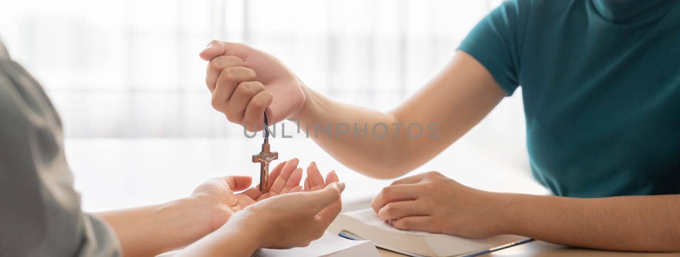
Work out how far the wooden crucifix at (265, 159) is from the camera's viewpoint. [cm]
That's 83.0cm.
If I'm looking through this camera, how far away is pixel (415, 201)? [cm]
About 80.9cm from the camera.
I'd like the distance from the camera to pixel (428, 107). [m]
It's roughly 1.054m from the lens.
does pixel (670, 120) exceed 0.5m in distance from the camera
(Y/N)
Y
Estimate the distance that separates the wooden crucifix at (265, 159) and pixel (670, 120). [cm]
Estimated: 45.3cm.
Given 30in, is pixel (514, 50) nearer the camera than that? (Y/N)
N
